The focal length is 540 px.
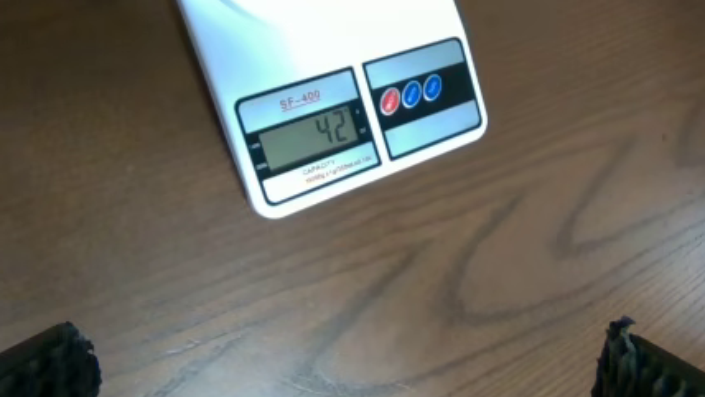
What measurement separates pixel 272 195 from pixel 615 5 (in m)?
0.31

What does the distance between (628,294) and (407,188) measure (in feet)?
0.61

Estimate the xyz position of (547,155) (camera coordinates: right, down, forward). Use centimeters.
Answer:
(13.1, -2.9, 35.8)

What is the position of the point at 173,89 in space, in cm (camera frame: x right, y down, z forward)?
(-9.0, -5.5, 26.8)

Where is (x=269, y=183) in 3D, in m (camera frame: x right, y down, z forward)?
(-0.041, -0.008, 0.266)

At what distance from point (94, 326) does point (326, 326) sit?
0.11 meters

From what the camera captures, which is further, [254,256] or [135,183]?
[254,256]

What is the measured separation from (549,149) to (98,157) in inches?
10.85

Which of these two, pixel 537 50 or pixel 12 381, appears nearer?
pixel 12 381

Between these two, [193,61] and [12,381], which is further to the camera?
[193,61]

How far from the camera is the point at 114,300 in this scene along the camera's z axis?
0.826ft

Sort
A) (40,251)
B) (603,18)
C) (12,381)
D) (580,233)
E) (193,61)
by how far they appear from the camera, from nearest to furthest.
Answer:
1. (12,381)
2. (40,251)
3. (193,61)
4. (580,233)
5. (603,18)

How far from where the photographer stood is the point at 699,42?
429 mm

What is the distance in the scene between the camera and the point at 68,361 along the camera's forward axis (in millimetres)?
92

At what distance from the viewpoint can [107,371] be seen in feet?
0.82

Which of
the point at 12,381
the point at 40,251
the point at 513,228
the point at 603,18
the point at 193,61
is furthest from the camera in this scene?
the point at 603,18

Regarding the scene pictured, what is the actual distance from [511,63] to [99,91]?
25.1cm

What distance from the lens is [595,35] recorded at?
1.261ft

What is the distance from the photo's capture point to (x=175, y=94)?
0.879 feet

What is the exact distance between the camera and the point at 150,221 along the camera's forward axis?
0.853 ft

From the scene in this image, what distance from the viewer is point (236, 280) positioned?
274 mm

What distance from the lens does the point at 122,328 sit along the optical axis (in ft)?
0.83
